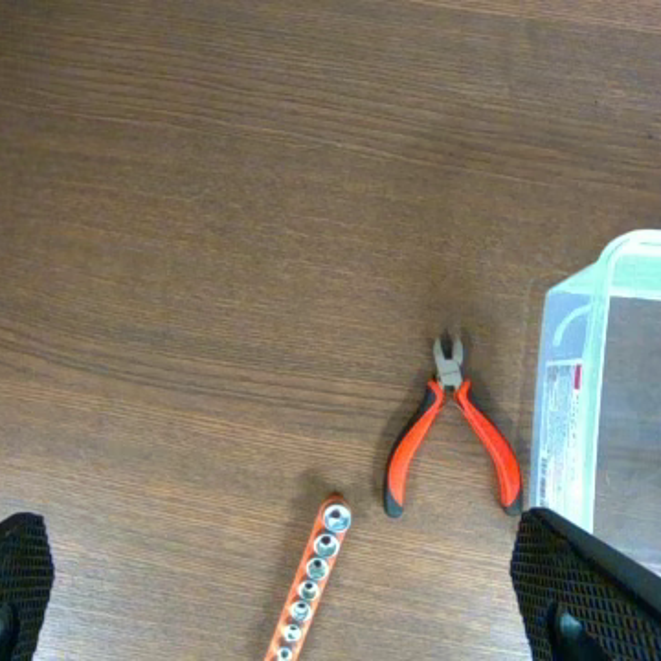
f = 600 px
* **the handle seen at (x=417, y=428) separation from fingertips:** 10.5 inches
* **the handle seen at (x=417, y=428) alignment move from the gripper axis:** 3.0 inches right; 5.2 inches down
